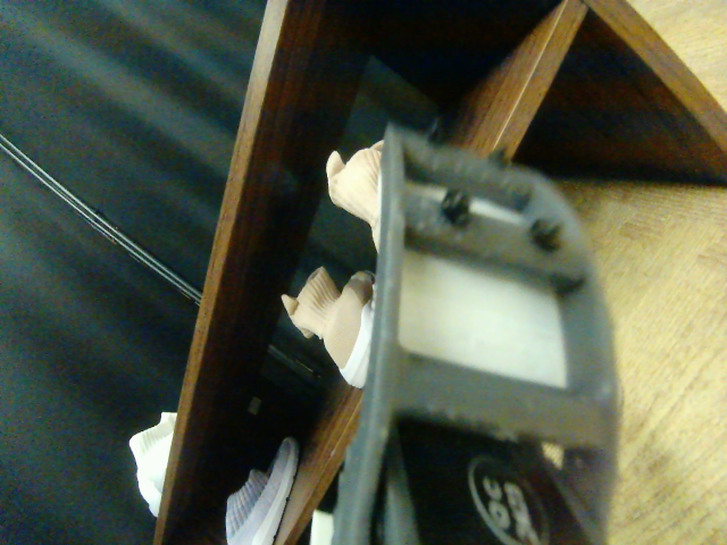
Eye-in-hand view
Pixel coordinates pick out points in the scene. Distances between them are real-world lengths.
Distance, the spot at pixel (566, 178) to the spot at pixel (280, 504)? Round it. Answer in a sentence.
The spot at pixel (280, 504) lies at a distance from the spot at pixel (566, 178) of about 35 centimetres.
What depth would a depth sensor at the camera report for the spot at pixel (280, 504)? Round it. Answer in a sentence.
From the viewpoint of this photo, the spot at pixel (280, 504) is 26 centimetres away.
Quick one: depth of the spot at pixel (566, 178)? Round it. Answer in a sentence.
The spot at pixel (566, 178) is at a depth of 27 centimetres.
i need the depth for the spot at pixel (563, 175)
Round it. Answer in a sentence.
The camera sees the spot at pixel (563, 175) at a depth of 28 centimetres.
